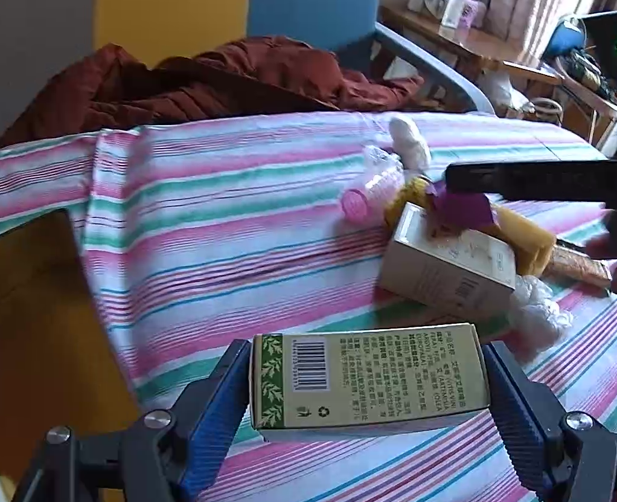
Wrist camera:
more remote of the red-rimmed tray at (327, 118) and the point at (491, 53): no red-rimmed tray in view
the point at (328, 121) depth estimate: 45.8 cm
striped cloth position in the image: (248, 244)
